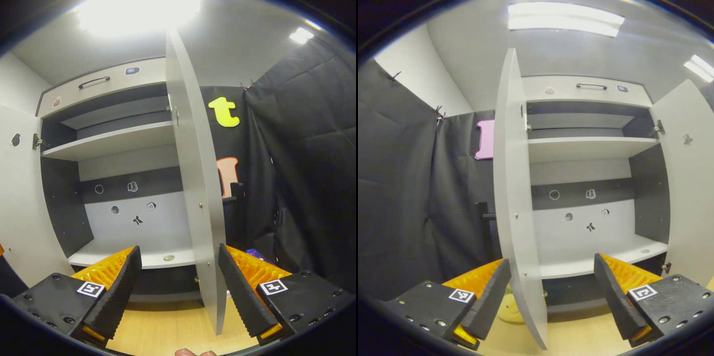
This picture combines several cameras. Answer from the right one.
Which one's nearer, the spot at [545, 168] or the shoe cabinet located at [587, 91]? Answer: The shoe cabinet located at [587, 91]
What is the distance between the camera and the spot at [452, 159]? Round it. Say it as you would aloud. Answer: Seventy-seven centimetres
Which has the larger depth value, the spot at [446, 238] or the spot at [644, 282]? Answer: The spot at [446, 238]
